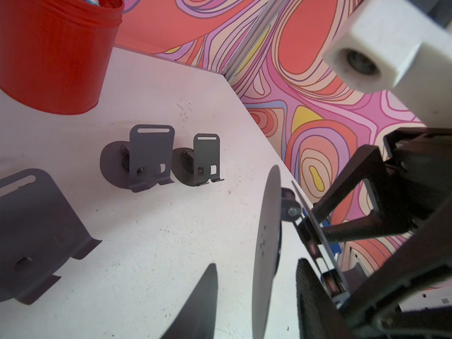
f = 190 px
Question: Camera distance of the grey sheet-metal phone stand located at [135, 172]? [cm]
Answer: Roughly 25.2 cm

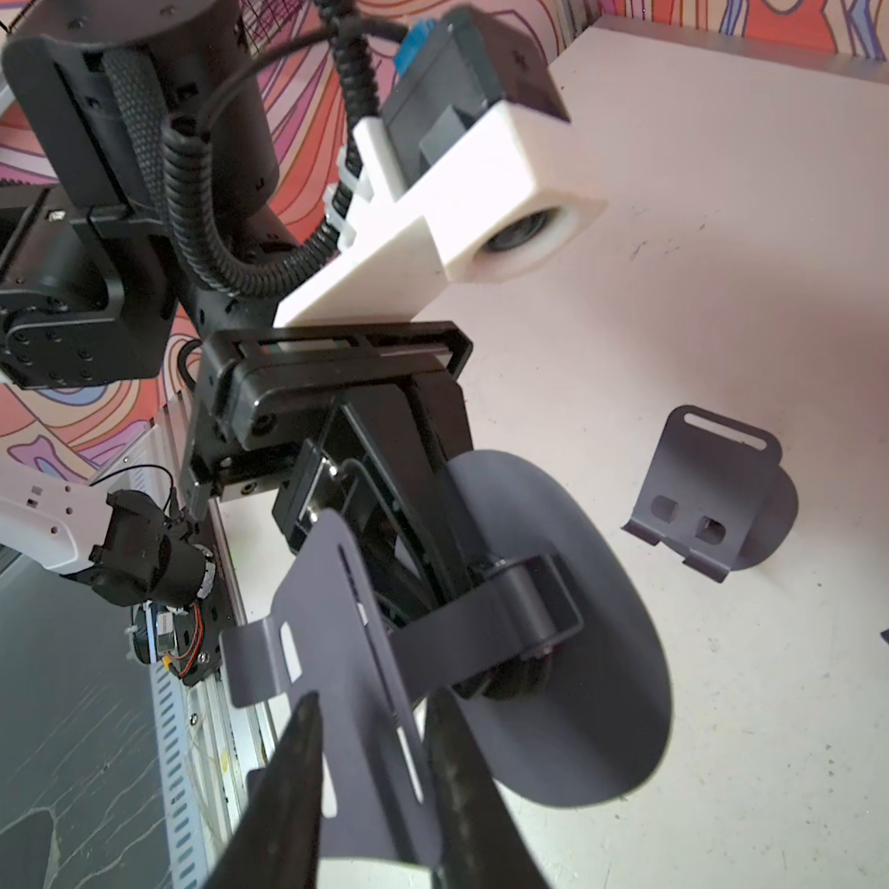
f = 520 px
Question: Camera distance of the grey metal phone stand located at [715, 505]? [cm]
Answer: Roughly 30.9 cm

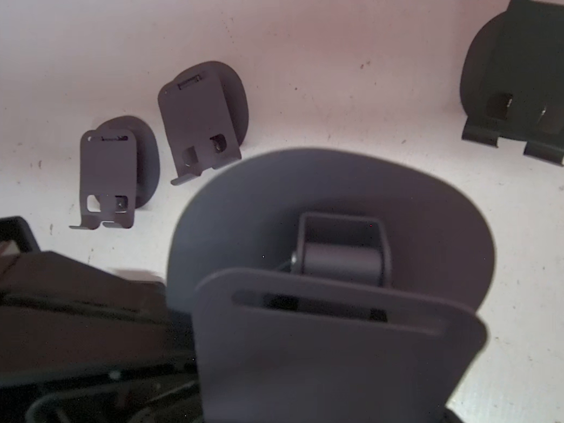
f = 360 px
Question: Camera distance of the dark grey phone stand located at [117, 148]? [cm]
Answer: Roughly 32.6 cm

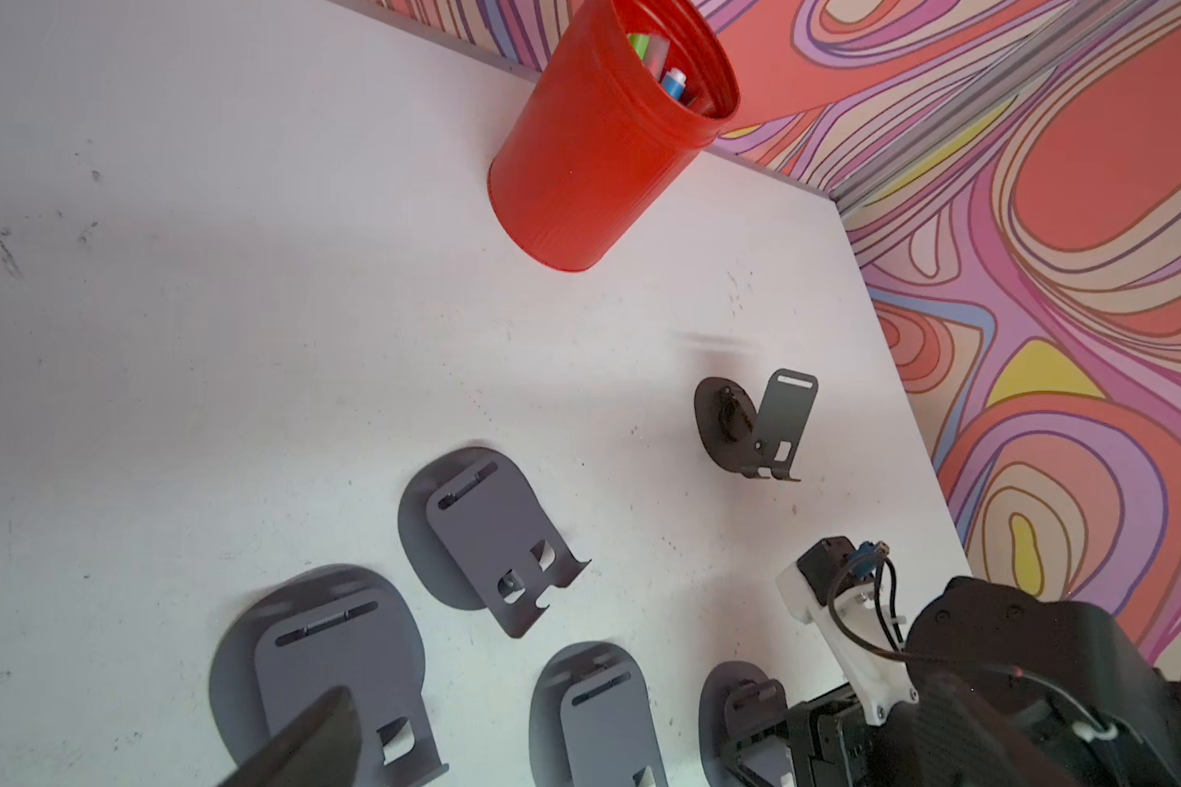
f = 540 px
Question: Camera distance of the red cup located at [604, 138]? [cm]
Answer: Roughly 32.2 cm

